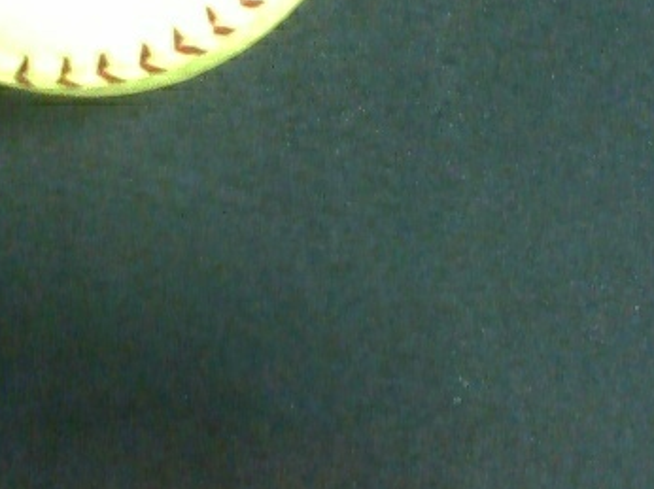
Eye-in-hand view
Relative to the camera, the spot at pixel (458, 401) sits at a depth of 0.22 m.
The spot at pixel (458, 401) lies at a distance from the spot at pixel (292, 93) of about 0.07 m.
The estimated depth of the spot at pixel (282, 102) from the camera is 0.23 m.
